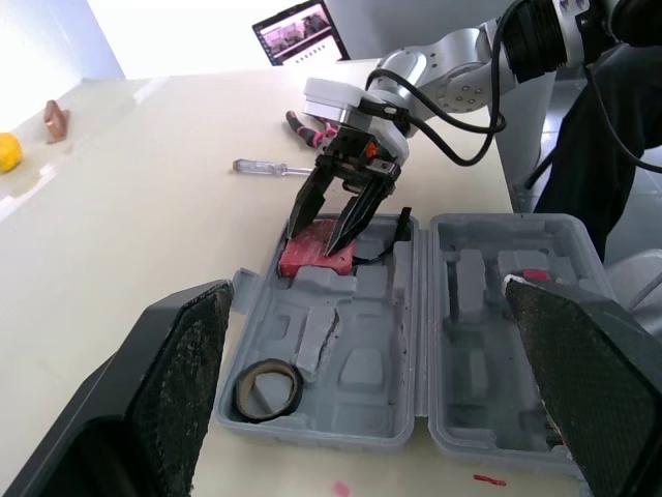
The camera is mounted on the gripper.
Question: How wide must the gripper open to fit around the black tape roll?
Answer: 4.6 centimetres

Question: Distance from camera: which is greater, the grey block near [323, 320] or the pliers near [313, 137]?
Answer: The pliers

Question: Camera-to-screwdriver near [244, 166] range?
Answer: 49.1 centimetres

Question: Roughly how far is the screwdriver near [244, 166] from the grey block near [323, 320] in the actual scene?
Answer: 26.7 centimetres

